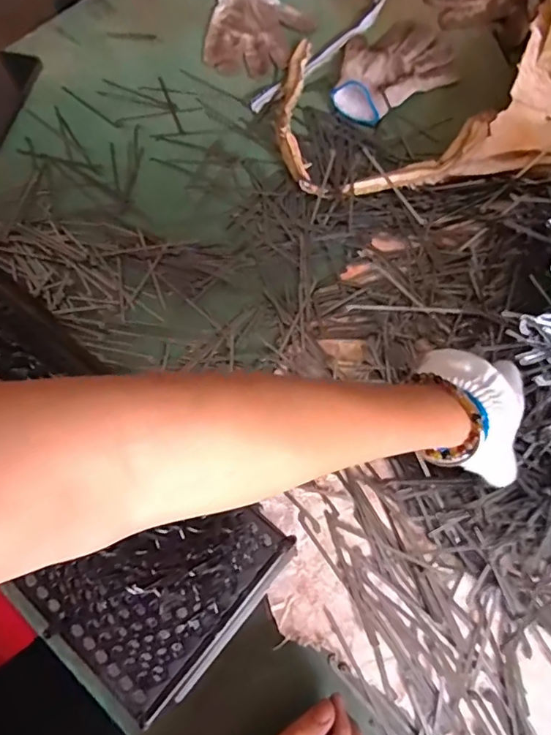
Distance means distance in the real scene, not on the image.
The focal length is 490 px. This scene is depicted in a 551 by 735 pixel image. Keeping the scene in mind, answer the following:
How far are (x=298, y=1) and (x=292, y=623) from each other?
2.605ft

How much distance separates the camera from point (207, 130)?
2.031 feet

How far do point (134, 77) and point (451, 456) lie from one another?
619 millimetres

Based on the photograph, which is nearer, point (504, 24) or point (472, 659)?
point (472, 659)

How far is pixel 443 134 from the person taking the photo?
614mm

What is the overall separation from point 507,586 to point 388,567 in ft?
0.321

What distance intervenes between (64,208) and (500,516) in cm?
55.4

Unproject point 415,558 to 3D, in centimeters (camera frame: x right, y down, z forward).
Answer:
(11.8, 16.0, 41.1)

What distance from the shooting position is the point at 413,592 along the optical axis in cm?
40.9

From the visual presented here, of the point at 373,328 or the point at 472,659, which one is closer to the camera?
the point at 472,659

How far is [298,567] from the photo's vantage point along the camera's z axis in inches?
16.42

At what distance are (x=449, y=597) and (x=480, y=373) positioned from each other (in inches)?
7.52

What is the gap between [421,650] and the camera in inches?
15.48

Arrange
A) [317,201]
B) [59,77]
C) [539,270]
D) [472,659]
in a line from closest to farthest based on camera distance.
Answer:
1. [472,659]
2. [539,270]
3. [317,201]
4. [59,77]

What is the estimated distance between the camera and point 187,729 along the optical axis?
0.387 meters

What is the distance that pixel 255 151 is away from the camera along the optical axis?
607 mm

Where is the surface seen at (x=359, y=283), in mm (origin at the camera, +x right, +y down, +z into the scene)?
(90, -90, 527)

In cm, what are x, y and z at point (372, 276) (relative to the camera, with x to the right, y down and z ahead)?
(10.5, -9.8, 53.0)

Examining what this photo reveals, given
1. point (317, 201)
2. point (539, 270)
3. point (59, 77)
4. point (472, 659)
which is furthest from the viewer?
point (59, 77)

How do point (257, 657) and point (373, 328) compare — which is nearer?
point (257, 657)

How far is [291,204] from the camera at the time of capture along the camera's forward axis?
568mm

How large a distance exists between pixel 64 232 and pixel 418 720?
573mm

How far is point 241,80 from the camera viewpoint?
65.6cm
